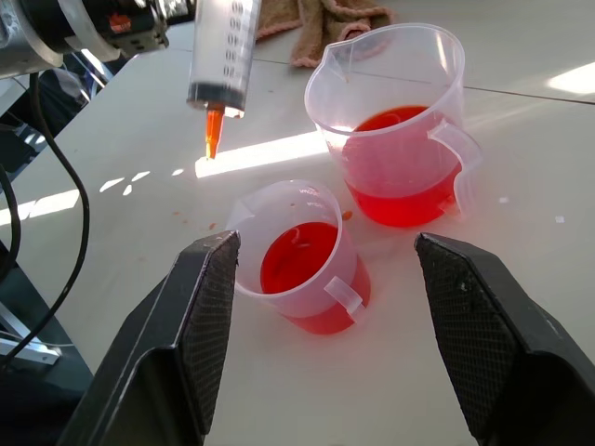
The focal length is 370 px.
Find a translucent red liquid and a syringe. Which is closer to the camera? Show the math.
Translucent red liquid: pixel (300, 251), depth ≈ 25.0 cm
Syringe: pixel (226, 23), depth ≈ 18.2 cm
Comparison: 18.2 < 25.0
Closer to the camera: syringe
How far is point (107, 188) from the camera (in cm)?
45.2
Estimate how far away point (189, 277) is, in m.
0.070
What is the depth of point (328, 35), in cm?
43.4
